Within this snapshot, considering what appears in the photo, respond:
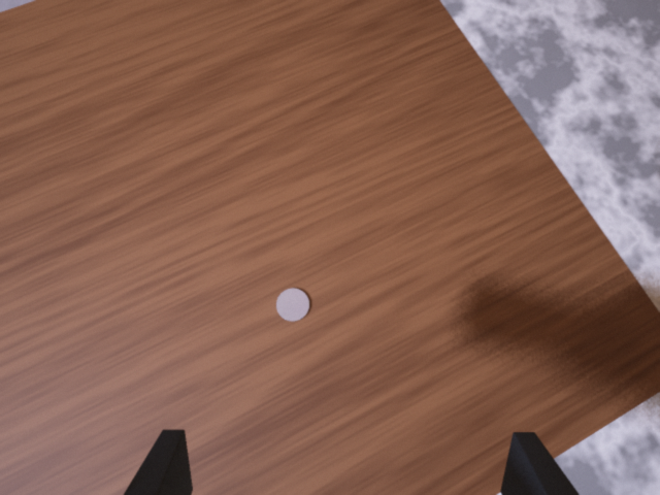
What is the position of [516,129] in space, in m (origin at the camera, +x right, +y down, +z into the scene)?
(0.125, -0.080, 0.293)

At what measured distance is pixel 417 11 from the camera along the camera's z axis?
1.041 feet

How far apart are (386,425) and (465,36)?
0.885 feet

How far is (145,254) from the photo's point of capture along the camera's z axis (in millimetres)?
260

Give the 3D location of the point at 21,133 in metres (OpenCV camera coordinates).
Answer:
(-0.197, -0.073, 0.278)

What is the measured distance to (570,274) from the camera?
0.267 meters

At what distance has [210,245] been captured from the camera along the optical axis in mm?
263

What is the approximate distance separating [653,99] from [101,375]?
1.311 ft

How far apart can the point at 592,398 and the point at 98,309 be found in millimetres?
286

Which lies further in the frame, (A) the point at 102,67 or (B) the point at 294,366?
(A) the point at 102,67

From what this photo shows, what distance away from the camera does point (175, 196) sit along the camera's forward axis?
0.271 metres

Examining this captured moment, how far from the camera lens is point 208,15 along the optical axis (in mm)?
309

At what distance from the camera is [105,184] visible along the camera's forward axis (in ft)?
0.889

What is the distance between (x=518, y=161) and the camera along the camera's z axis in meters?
0.287

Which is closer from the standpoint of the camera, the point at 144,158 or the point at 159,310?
the point at 159,310

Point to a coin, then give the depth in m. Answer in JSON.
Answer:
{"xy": [293, 304], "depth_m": 0.253}

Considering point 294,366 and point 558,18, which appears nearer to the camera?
point 294,366

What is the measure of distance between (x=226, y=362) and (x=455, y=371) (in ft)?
0.426
